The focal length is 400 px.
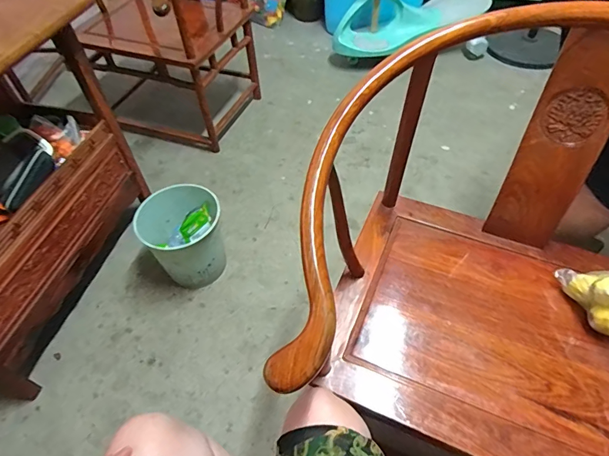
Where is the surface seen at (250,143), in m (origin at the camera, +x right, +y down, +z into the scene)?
(-0.217, -0.338, 1.593)

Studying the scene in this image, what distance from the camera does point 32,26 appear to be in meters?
0.79

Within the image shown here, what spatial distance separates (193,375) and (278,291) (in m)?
0.33

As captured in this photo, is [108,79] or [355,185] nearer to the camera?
[355,185]

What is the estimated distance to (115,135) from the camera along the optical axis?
112.6 centimetres

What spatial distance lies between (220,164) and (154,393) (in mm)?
846

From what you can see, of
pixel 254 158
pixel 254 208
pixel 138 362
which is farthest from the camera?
pixel 254 158

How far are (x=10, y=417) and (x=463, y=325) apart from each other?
1.11 metres

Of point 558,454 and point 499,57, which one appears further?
point 499,57

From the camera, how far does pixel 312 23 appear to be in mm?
2132

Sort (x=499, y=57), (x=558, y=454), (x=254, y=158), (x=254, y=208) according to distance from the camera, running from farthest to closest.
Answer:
(x=499, y=57) → (x=254, y=158) → (x=254, y=208) → (x=558, y=454)

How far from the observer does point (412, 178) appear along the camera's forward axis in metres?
1.46

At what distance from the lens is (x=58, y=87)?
6.055ft

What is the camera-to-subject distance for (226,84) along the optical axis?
74.09 inches

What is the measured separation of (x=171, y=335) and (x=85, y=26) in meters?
1.10

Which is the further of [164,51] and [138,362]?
[164,51]

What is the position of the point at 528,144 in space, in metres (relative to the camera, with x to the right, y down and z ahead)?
(0.391, -0.147, 0.700)

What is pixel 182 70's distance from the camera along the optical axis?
149.5 cm

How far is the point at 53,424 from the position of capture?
0.99 m

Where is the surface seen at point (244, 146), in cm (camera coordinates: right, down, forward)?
(-23.7, -32.4, 158.9)

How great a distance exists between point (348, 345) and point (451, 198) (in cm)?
90.0

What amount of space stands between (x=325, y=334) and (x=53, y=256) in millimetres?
864

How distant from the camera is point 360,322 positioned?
28.25 inches
